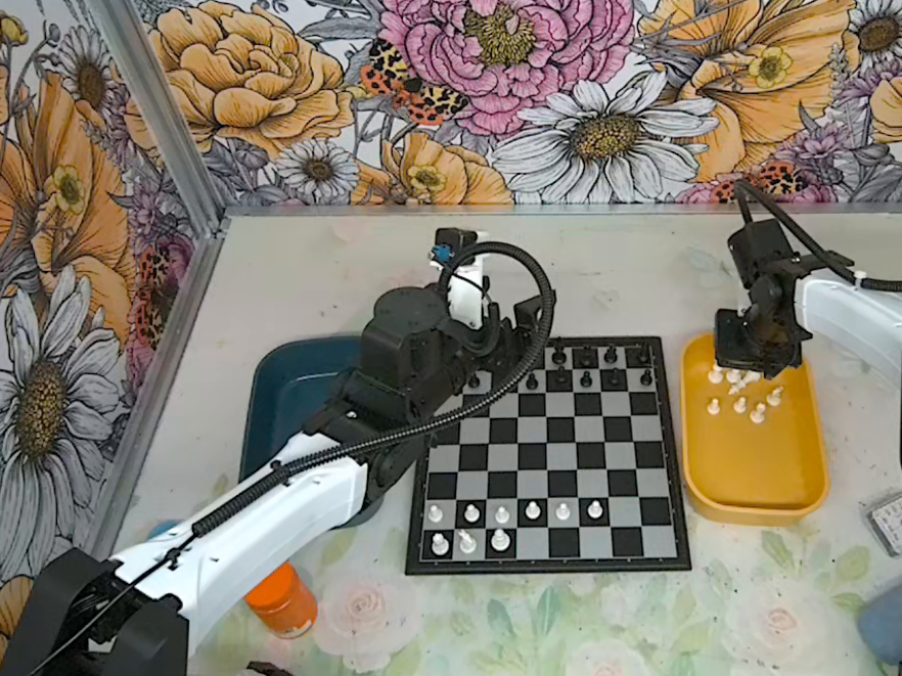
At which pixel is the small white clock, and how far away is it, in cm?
(894, 522), 88.9 cm
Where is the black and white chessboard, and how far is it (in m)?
(576, 470), 0.934 m
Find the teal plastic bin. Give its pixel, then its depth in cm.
(288, 379), 96.1 cm
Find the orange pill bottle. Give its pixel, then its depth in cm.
(282, 597), 75.8 cm
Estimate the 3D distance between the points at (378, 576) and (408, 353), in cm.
38.2
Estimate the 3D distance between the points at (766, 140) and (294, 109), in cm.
70.6
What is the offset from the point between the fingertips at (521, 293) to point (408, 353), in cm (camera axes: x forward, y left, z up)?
-20.0, 8.2, -4.5
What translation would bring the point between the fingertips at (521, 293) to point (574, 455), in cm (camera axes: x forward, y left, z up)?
12.8, -6.0, -20.0
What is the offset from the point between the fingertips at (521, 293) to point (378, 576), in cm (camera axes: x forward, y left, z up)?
5.4, 16.2, -31.9
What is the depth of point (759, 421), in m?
0.990
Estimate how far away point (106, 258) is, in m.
0.989
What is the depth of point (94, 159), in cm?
97.1
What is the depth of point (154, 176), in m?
1.119
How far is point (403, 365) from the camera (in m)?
0.617
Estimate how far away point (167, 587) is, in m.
0.448
